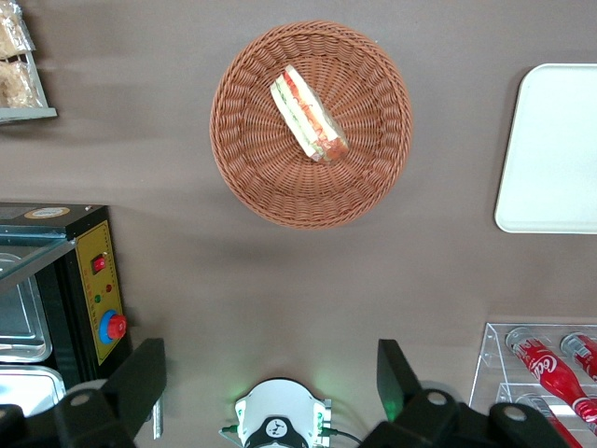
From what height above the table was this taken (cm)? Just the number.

59.7

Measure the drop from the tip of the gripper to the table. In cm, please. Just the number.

46.1

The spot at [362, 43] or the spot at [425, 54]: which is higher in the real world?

spot at [362, 43]

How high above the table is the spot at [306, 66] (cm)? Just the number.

1.5

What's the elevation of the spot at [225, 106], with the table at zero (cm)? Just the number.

4.7

